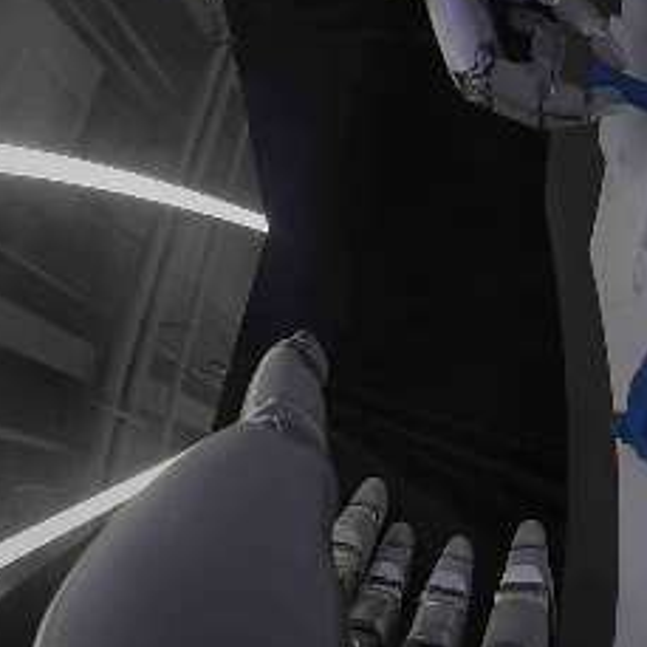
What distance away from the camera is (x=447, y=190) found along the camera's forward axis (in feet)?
4.596

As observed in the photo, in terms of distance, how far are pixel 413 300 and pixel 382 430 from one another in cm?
44.9

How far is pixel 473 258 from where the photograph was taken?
1472 millimetres

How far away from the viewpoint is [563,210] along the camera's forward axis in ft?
1.671

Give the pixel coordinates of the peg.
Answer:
(620,83)

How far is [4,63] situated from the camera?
1.539 m

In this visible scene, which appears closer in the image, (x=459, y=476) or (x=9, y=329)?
(x=459, y=476)

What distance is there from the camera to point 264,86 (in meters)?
1.497

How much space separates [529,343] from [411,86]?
2.616ft

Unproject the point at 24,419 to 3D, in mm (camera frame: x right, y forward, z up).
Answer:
(-1820, 1811, -410)

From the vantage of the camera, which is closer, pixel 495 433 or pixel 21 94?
pixel 495 433

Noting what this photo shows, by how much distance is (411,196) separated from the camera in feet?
4.918

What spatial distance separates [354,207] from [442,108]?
0.545 meters

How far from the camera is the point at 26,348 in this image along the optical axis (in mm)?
1802

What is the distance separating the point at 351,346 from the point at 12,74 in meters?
2.264

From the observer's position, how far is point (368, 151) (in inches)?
58.01

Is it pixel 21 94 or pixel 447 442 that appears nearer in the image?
pixel 447 442

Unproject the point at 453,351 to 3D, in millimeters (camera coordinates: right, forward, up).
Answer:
(472, 1357, -70)
